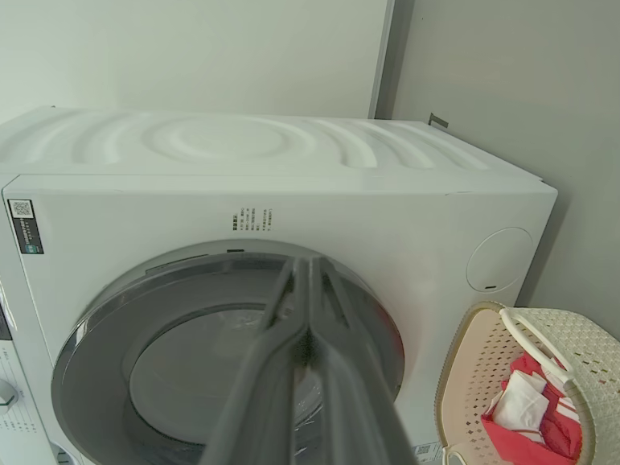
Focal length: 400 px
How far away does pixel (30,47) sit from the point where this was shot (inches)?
27.1 in
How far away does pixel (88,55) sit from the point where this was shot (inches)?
27.9 in
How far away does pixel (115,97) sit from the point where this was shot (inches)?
29.6 in
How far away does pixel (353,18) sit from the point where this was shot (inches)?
31.2 in
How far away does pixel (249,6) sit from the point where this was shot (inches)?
29.1 in
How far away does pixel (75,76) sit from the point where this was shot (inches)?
28.3 in
